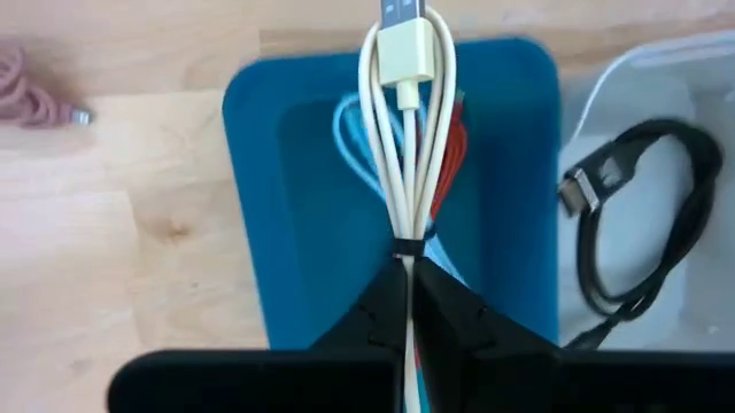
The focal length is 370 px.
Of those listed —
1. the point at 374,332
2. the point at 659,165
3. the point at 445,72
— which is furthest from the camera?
the point at 659,165

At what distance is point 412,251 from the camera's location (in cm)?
10.1

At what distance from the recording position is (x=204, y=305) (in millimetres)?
212

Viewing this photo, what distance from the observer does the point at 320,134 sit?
0.654 feet

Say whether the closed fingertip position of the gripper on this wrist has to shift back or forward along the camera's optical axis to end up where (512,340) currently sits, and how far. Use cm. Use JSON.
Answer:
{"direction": "back", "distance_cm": 4.9}

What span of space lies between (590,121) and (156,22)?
24.6cm

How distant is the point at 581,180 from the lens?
0.174 meters

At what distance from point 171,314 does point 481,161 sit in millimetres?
198

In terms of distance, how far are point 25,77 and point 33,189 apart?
5.6cm

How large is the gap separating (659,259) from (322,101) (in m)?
0.241

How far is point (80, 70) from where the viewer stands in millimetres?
184

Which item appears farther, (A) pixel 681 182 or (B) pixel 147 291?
(A) pixel 681 182

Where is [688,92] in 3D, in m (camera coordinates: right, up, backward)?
(0.194, 0.071, -0.223)

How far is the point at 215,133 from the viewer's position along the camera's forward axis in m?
0.197

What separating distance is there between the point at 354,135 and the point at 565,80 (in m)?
0.131

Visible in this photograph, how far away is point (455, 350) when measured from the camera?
0.208ft

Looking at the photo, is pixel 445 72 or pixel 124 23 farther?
pixel 124 23

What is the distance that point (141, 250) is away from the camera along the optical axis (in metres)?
0.203

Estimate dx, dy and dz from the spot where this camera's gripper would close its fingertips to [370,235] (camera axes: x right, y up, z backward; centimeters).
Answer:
(-1.0, 0.3, -10.6)

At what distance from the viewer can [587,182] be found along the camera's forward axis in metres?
0.174

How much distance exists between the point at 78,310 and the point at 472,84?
24.9 cm

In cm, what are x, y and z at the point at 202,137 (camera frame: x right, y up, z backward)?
(-8.8, 3.8, -19.7)

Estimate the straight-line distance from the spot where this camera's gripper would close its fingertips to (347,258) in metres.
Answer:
0.107

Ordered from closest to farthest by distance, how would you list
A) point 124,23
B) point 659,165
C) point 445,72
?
1. point 445,72
2. point 124,23
3. point 659,165

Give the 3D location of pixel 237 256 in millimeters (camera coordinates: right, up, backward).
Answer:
(-74, -27, -210)

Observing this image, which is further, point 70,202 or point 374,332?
point 70,202

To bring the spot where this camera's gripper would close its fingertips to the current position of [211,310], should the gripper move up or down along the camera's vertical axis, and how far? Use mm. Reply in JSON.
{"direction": "down", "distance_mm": 40}
